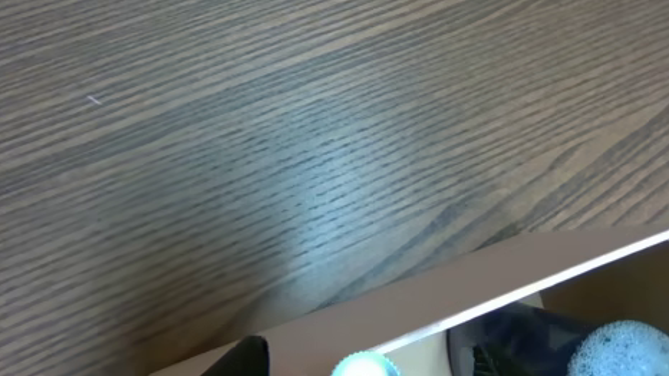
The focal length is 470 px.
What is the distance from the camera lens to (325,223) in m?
0.22

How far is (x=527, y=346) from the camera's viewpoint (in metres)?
0.16

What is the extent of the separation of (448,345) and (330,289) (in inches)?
2.46

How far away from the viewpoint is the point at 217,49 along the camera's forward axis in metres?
0.23

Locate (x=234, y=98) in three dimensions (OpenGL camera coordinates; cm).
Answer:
(-4.6, 4.2, -22.4)

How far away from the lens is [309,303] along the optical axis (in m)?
0.22

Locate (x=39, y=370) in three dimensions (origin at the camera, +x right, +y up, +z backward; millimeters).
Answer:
(-119, -75, -199)

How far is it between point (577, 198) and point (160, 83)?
219 mm

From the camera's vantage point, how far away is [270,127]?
225 mm

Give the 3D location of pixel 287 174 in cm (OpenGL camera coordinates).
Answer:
(-2.1, 0.6, -22.3)

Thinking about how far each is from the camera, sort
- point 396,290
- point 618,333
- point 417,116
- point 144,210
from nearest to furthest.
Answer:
point 618,333 < point 396,290 < point 144,210 < point 417,116

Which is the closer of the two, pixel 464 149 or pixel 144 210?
pixel 144 210

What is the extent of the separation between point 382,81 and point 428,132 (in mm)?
35

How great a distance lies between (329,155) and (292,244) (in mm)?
46

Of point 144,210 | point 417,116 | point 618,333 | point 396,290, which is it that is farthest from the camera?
point 417,116

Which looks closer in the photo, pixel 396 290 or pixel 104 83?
pixel 396 290

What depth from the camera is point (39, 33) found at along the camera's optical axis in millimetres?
217

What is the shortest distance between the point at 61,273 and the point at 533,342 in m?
0.19

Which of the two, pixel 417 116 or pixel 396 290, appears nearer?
pixel 396 290

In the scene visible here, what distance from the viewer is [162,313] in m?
0.21

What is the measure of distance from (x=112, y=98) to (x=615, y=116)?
10.27 inches

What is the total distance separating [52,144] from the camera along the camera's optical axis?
211 millimetres

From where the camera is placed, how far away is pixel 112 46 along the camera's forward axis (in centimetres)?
22.0
